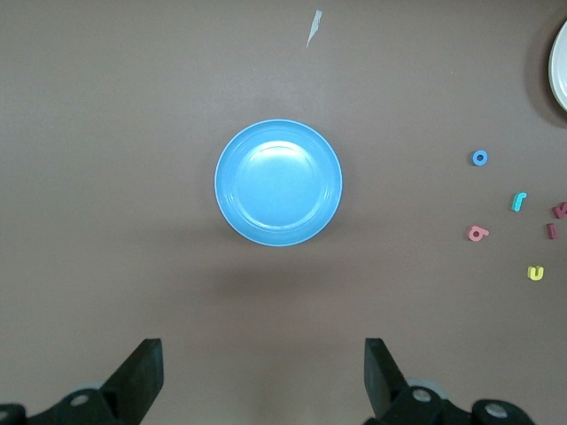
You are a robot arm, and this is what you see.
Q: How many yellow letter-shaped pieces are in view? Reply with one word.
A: One
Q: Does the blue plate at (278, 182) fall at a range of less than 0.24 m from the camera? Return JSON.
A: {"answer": false}
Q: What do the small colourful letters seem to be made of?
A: They seem to be made of plastic.
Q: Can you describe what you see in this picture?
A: A blue plate sits on a plain brownish-grey surface with small colourful letter-shaped pieces to its right, part of a white round object at the right edge, and two dark gripper fingers at the bottom.
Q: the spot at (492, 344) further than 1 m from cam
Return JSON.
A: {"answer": false}
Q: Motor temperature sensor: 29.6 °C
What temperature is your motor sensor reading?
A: 29.6 °C
